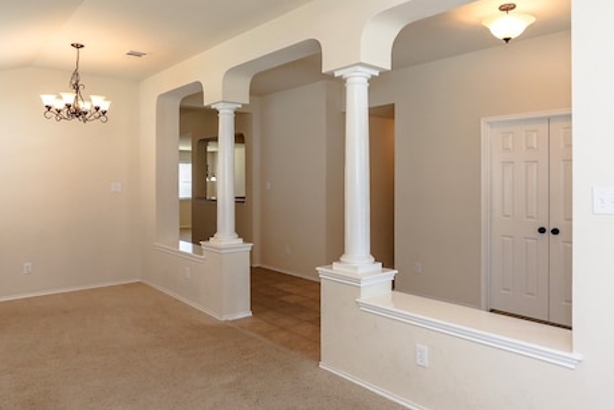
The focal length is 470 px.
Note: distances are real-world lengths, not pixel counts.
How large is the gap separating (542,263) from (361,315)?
2.34m

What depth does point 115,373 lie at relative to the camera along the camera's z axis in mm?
3242

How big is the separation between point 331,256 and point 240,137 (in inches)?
113

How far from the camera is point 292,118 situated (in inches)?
257

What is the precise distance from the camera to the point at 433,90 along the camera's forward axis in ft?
16.3

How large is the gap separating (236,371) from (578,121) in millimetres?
2574

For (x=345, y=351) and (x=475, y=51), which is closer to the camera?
(x=345, y=351)

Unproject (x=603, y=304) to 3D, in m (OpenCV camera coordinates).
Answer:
(1.24, 0.42, 1.95)

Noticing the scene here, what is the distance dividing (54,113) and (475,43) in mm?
4619

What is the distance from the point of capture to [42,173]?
211 inches

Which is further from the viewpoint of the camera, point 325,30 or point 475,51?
point 475,51

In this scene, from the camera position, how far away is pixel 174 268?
5.29 meters

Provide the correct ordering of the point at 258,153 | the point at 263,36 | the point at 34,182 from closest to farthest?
the point at 263,36 < the point at 34,182 < the point at 258,153

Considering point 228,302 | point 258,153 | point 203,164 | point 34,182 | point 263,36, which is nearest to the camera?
point 263,36

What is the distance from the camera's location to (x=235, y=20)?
3.66m

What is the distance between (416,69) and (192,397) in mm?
3978

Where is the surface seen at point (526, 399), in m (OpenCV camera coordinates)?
(1.02, 0.91, 2.19)

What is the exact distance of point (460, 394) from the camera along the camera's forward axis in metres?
2.45

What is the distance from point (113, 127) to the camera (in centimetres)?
582

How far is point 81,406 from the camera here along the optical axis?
2.76 metres

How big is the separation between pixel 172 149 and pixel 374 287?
11.8 ft

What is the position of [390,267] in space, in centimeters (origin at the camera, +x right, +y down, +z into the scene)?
(117, 87, 652)

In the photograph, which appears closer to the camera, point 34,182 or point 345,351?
point 345,351
